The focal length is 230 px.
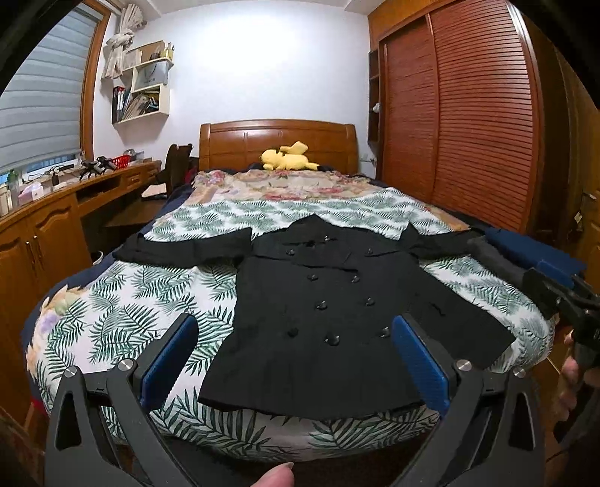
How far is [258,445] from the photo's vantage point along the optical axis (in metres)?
0.194

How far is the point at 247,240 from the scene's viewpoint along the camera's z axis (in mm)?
581

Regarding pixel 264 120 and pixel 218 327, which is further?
pixel 264 120

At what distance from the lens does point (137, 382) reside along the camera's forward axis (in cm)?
6.1

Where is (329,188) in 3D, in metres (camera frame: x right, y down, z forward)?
(0.230, -0.423, 1.485)

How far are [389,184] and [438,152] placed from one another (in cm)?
66.0

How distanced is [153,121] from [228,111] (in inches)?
27.61

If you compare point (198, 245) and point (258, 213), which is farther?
point (258, 213)

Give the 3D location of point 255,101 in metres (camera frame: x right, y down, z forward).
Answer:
(-0.347, -1.333, 1.705)

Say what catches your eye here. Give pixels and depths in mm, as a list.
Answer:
- bed [123,300]: 401 mm
- black double-breasted coat [330,300]: 425 mm
- yellow plush [287,159]: 1756 mm

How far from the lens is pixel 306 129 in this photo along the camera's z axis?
1.876m

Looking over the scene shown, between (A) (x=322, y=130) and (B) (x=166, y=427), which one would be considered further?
(A) (x=322, y=130)

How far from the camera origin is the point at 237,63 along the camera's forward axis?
1501mm

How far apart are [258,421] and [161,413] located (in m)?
0.125

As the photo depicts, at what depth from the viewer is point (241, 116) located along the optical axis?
1.738 metres

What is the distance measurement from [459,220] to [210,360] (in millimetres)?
1025

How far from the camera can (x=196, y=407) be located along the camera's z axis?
8.44 inches

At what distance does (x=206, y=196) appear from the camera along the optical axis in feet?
3.971
